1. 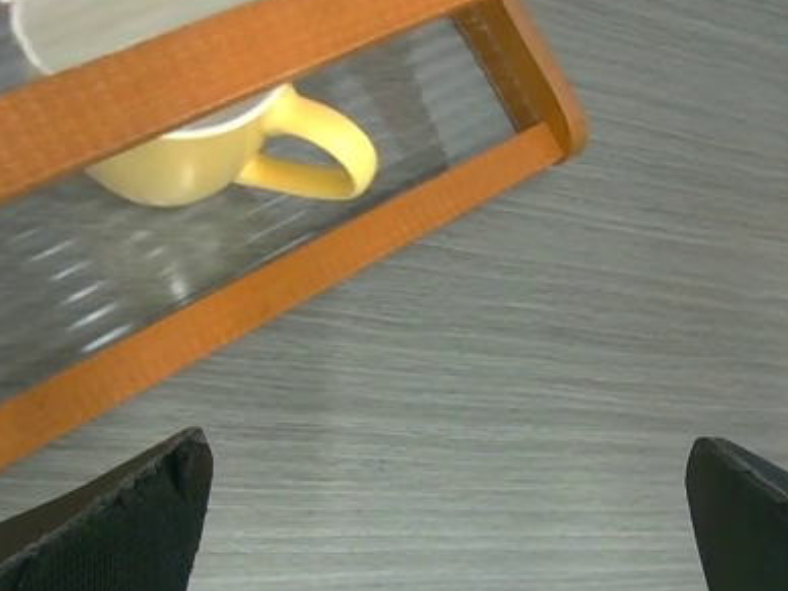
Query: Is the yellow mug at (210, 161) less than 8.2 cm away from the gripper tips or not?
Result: no
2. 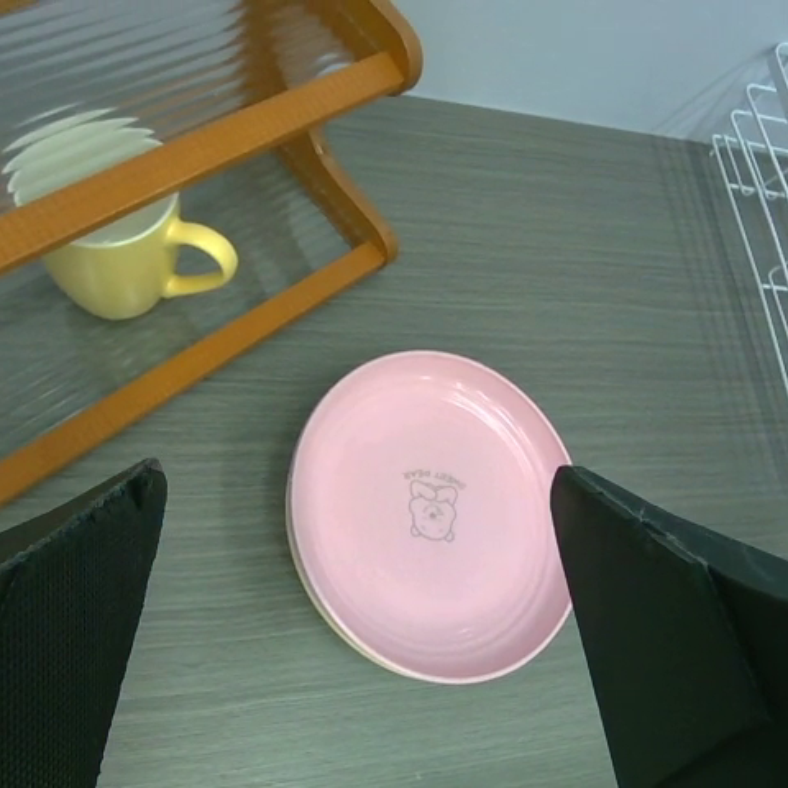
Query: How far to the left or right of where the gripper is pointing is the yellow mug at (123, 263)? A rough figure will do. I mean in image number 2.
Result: Roughly 13 cm left for the yellow mug at (123, 263).
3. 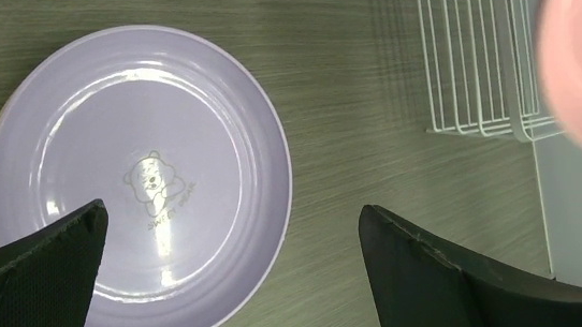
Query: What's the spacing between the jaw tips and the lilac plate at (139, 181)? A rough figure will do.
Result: The gap is 14 cm.
